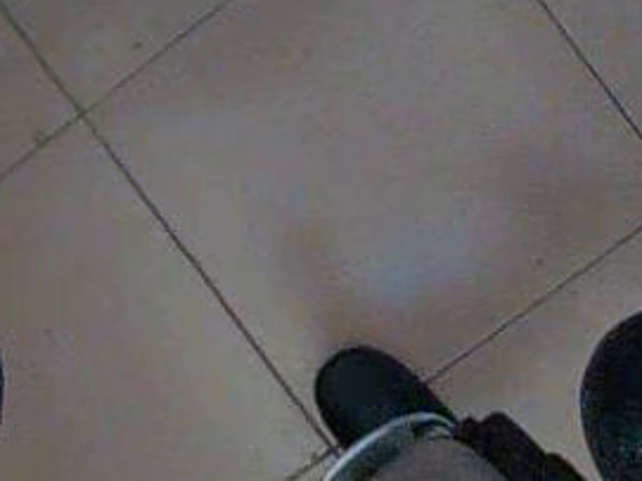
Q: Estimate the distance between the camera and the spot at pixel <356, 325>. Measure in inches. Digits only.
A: 25.6
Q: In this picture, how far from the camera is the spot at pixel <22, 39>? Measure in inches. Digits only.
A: 25.2
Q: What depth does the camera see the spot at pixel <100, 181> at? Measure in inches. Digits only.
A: 25.4
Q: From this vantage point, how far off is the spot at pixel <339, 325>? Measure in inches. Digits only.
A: 25.6
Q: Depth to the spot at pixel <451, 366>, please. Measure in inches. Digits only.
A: 25.7
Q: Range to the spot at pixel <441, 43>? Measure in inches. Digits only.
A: 25.4
